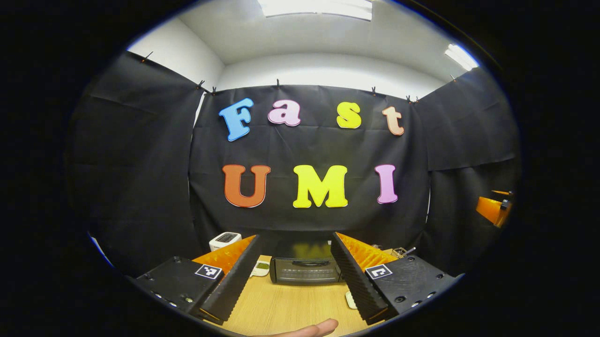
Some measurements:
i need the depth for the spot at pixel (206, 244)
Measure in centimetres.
82.4
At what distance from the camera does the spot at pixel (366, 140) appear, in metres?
0.931
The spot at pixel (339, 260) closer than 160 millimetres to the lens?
yes
